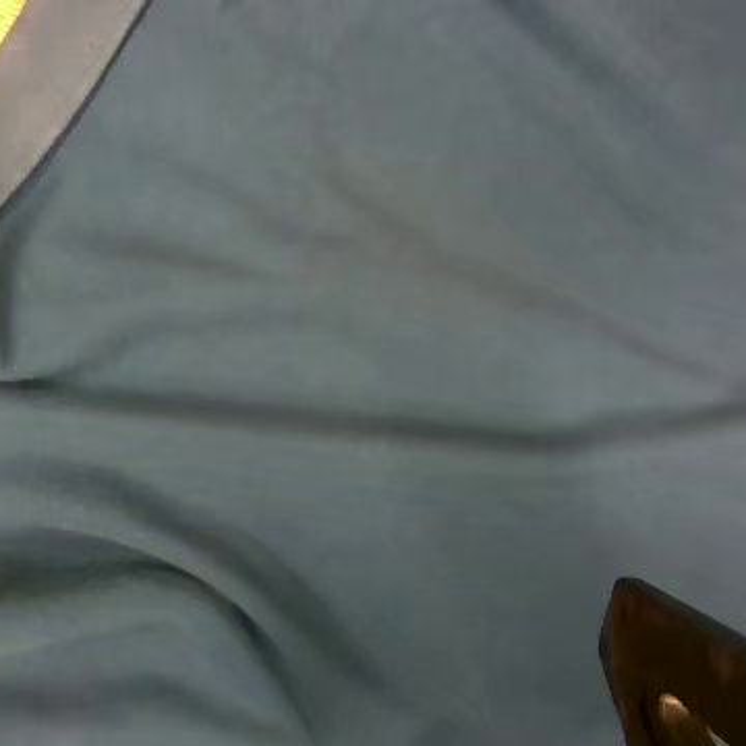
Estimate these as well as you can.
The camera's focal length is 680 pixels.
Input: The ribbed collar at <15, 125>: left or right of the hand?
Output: Going by the photo, left.
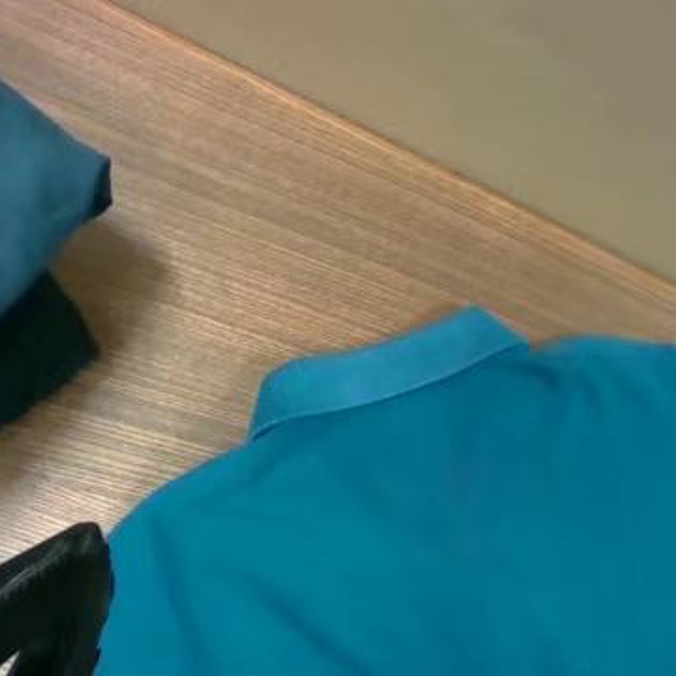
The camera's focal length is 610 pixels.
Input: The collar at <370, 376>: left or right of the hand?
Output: Going by the photo, left.
